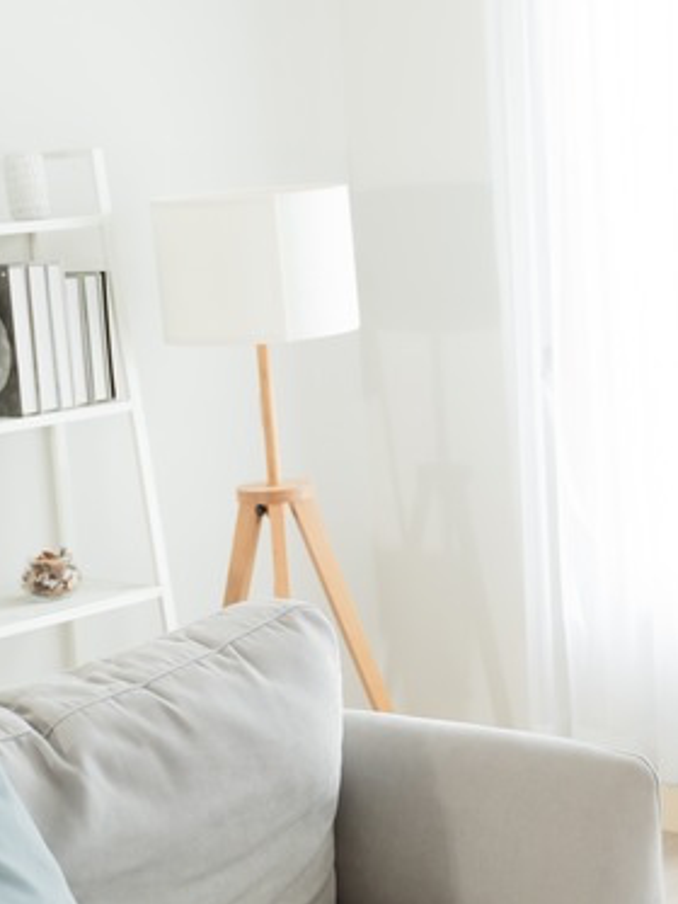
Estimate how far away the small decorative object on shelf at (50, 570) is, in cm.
371.1
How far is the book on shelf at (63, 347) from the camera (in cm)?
361.7
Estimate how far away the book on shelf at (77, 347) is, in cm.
364.5
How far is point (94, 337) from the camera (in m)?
3.69
